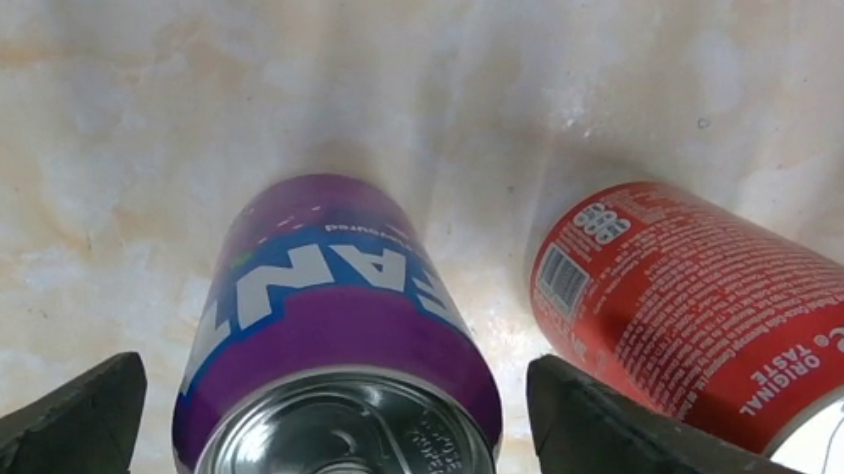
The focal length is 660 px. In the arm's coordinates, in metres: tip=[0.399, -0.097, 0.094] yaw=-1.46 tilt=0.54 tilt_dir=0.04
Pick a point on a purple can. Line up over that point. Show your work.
Purple can: pixel (336, 418)
Going straight down, the gripper lands at: (336, 373)
Offset right in the image ≈ -0.001 m
Offset up in the image ≈ 0.009 m (as if seen from straight overhead; perspective puts the point's pixel below the landing spot)
Image right, in the arm's axes = (cos(yaw), sin(yaw)) = (cos(-1.46), sin(-1.46)) = (0.111, -0.994)
Image up, in the arm's axes = (-sin(yaw), cos(yaw)) = (0.994, 0.111)
Move = offset right × image right + offset up × image up = -0.001 × (0.111, -0.994) + 0.009 × (0.994, 0.111) = (0.009, 0.002) m
Target = tip + move = (0.399, -0.097) + (0.009, 0.002) = (0.408, -0.095) m
Distance to move = √(0.009² + 0.002²) = 0.009 m
Lined up before the move (within 0.02 m)? 0.009 < 0.02, so yes
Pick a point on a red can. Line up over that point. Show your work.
Red can: pixel (724, 325)
Going straight down, the gripper lands at: (336, 373)
Offset right in the image ≈ 0.078 m
Offset up in the image ≈ 0.015 m
Image right, in the arm's axes = (cos(yaw), sin(yaw)) = (cos(-1.46), sin(-1.46)) = (0.111, -0.994)
Image up, in the arm's axes = (-sin(yaw), cos(yaw)) = (0.994, 0.111)
Move = offset right × image right + offset up × image up = 0.078 × (0.111, -0.994) + 0.015 × (0.994, 0.111) = (0.024, -0.076) m
Target = tip + move = (0.399, -0.097) + (0.024, -0.076) = (0.423, -0.173) m
Distance to move = √(0.024² + (-0.076)²) = 0.080 m
Lined up before the move (within 0.02 m)? 0.080 ≥ 0.02, so no
